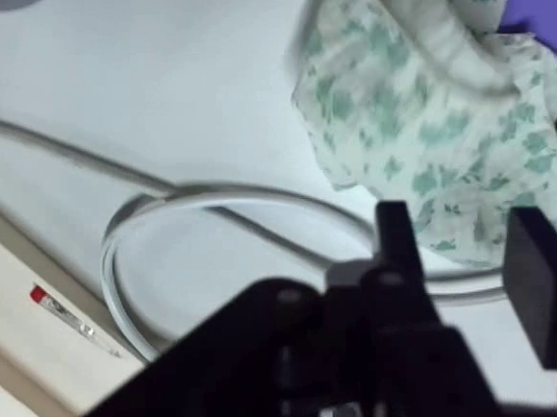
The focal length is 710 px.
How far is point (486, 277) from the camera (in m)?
0.45
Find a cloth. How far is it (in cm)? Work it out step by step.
Pixel: (430, 94)
Edge pixels: (328, 176), (527, 33)
Apparent size = sqrt((527 - 328)^2 + (176 - 33)^2) = 245 px
Real size ≈ 14.3 cm
Distance = focal length * real size / apparent size = 710 * 14.3 / 245 = 41.4 cm
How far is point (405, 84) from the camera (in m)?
0.40
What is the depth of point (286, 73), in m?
0.42
